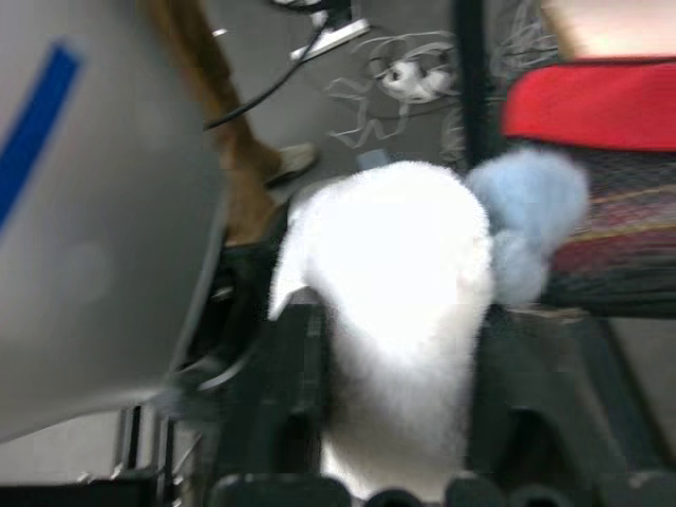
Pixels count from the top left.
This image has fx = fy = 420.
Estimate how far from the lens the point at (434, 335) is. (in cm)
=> 7.2 centimetres.
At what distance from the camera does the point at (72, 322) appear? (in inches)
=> 5.0 inches.
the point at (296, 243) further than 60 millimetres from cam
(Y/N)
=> Y.
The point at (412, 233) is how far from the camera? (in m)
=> 0.073 metres.
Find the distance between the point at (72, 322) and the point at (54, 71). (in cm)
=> 7.5 centimetres.
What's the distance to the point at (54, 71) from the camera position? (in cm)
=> 12.0 centimetres.
